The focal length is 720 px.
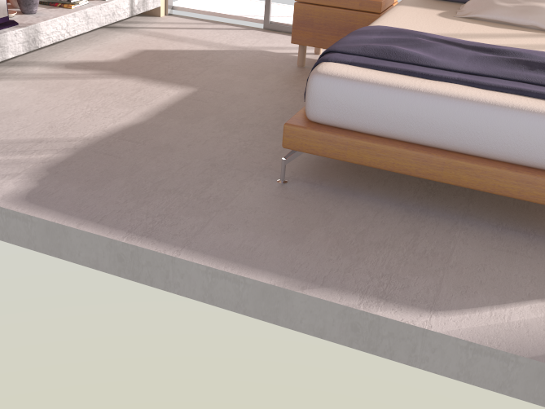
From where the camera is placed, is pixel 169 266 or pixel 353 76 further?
pixel 353 76

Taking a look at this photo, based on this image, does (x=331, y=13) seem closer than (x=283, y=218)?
No

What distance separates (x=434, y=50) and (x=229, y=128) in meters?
1.22

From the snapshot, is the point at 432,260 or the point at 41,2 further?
the point at 41,2

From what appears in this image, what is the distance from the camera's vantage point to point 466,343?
2529mm

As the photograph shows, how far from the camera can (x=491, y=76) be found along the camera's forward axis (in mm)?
3362

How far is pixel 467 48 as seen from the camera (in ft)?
12.2

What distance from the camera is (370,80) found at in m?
3.25

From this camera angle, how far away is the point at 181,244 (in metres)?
2.95

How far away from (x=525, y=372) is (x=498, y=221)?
1.00 meters

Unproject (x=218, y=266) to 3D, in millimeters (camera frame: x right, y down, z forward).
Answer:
(-210, 242, 2820)

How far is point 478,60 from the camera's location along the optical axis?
3.53m

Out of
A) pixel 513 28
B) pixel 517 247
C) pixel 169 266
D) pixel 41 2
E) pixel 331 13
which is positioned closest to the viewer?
pixel 169 266

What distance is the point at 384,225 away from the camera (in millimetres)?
3225

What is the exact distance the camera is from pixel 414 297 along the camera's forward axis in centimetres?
273

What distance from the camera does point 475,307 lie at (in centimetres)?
271

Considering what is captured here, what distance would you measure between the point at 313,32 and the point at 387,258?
2608 mm

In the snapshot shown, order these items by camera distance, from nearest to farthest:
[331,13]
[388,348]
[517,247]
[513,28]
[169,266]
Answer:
[388,348] → [169,266] → [517,247] → [513,28] → [331,13]

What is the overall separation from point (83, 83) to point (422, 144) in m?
2.42

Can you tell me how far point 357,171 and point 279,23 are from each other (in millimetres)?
2923

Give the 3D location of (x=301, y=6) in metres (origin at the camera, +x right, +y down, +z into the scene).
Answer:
(0.20, -1.40, 5.09)

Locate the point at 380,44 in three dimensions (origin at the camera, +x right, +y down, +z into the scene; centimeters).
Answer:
(55, -82, 370)

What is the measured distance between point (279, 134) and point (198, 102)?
68 cm
